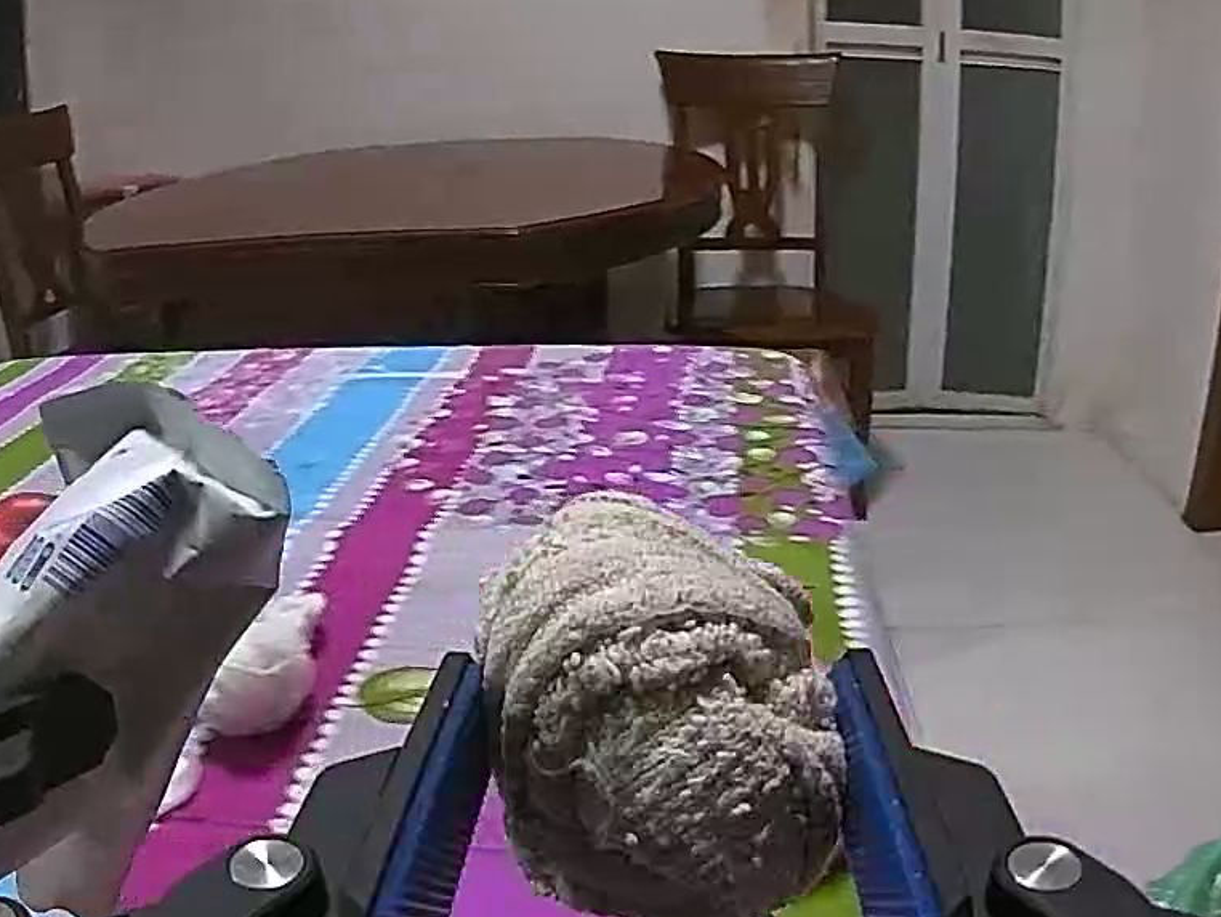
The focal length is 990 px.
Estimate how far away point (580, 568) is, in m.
0.114
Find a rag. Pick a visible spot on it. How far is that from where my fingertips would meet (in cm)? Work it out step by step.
Where the fingertips would meet: at (664, 697), depth ≈ 12.9 cm
Rag: at (660, 710), depth ≈ 10.1 cm
Ahead = object depth - fingertip depth = 10.1 - 12.9 = -2.8 cm
Right of the fingertips ≈ -0.1 cm
Down from the fingertips ≈ -0.6 cm
Straight-line distance = √(ahead² + right² + down²) = √((-2.8)² + (-0.1)² + (-0.6)²) = 2.9 cm
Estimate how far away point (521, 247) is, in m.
1.213
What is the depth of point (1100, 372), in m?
2.481
